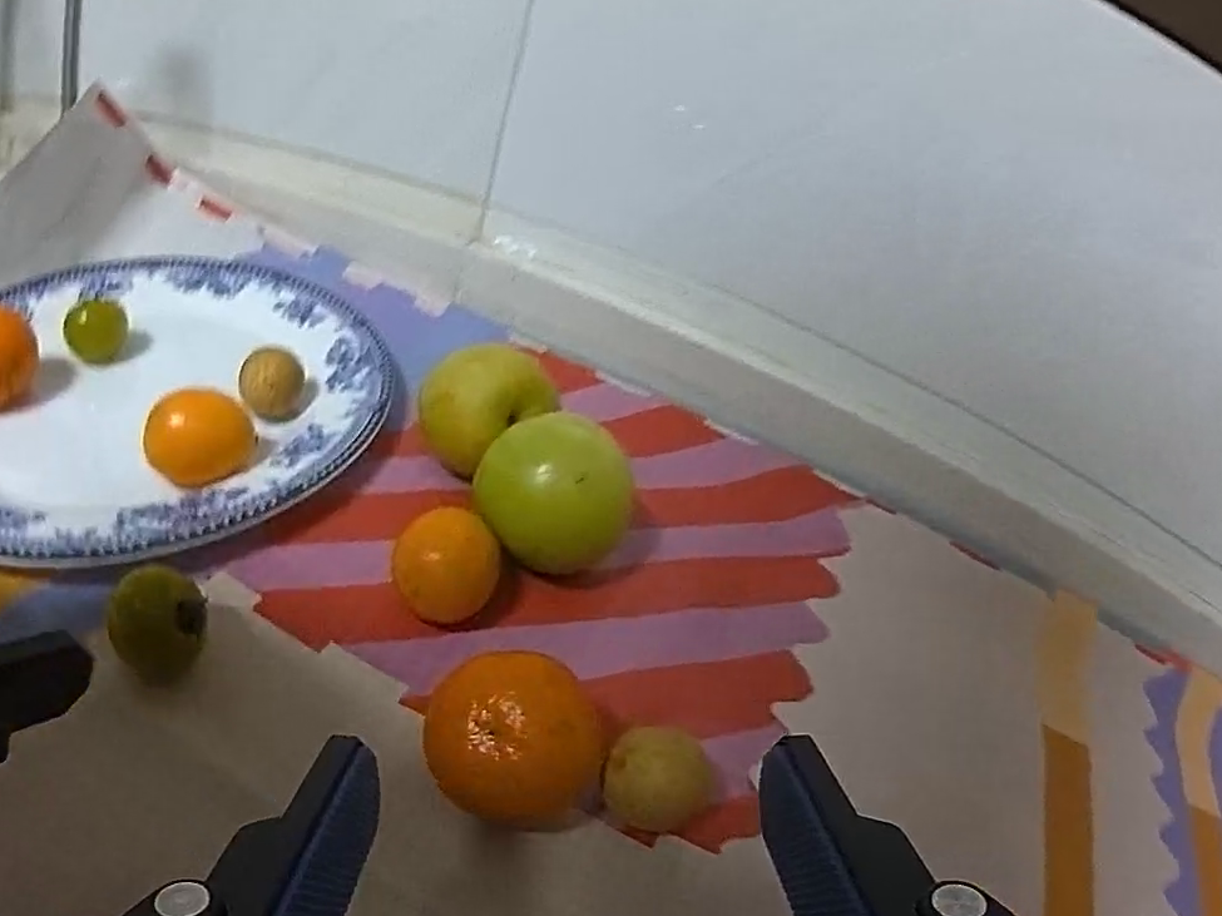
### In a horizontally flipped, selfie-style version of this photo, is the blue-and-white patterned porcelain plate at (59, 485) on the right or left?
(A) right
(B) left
(A) right

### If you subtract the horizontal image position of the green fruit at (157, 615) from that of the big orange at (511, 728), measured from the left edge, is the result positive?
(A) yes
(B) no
(A) yes

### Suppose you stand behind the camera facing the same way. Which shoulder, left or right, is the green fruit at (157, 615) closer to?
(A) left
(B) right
(A) left

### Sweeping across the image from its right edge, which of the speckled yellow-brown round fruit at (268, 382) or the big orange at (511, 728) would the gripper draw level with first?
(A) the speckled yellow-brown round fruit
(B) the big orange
(B) the big orange

